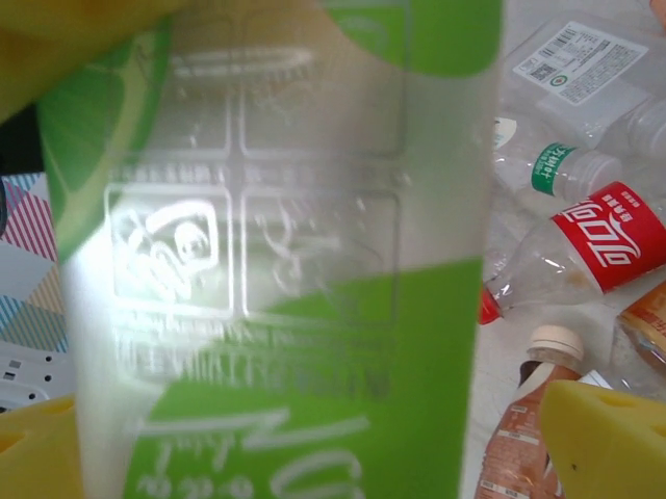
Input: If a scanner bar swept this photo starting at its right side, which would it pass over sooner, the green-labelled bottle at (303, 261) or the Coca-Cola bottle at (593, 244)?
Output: the Coca-Cola bottle
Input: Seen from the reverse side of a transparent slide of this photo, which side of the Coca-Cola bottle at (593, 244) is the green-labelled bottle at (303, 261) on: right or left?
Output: right
